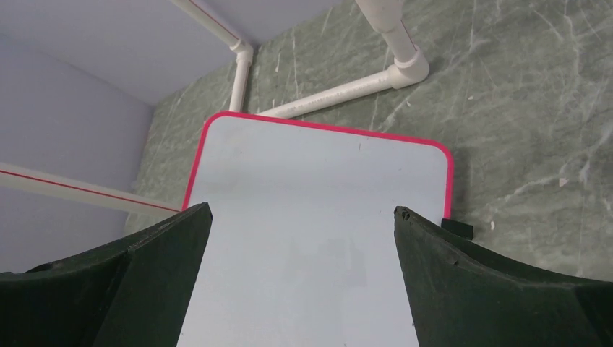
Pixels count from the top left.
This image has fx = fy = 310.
Can you tell how far the point at (104, 92) is from the camera? Answer in a sentence. Answer: It's roughly 86.3 centimetres from the lens.
The point at (318, 252) is how far from the camera? Answer in a sentence. Answer: The camera is 31.9 centimetres from the point at (318, 252).
The point at (341, 229) closer than 10 centimetres to the lens? Answer: No.
depth of the point at (154, 99)
Tell me briefly. Answer: Somewhere near 93.0 centimetres.
What distance separates the point at (24, 138) from the camera? Answer in a sentence. Answer: Its depth is about 70.8 centimetres.
What's the camera depth reading for the point at (431, 270)? Answer in a sentence. Answer: Its depth is about 9.9 centimetres.
